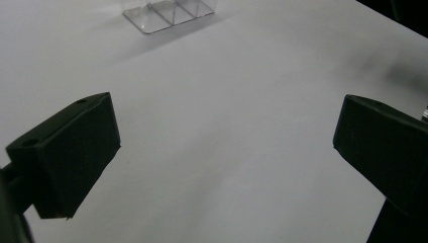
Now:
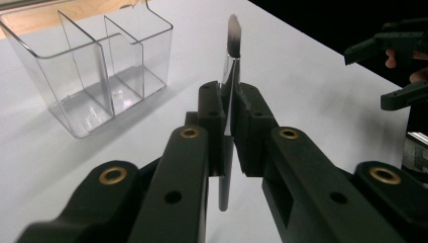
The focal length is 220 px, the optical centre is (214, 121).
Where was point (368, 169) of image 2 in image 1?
on the gripper
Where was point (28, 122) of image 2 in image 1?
[107, 19]
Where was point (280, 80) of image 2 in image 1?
[315, 24]
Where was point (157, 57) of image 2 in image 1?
out of view
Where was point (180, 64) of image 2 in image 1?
[226, 0]
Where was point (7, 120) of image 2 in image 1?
[93, 17]
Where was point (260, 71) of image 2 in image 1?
[298, 15]
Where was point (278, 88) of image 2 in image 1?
[313, 29]
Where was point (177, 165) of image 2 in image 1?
on the gripper
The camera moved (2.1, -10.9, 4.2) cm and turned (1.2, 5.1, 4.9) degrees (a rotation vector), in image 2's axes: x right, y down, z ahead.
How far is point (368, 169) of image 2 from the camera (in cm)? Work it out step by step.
Match in image 1: it moves with the camera, so can't triangulate
Depth by eye: about 6.3 cm
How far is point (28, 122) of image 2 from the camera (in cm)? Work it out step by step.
Match in image 1: (107, 19)
Lens distortion: small
With the camera's turn undone = (107, 19) rotated by (-1.2, -5.1, -4.9) degrees = (74, 30)
Parallax in y = 30 - 122 = -92 px
Pixels from centre = 30 - 121 = -91 px
Depth = (focal length * move down - pixels from centre * move ahead) / parallax = (220 * (-10.9) - (-91) * 4.2) / (-92) = (-2398 - (-382.2)) / (-92) = -2015.8 / (-92) = 21.9 cm
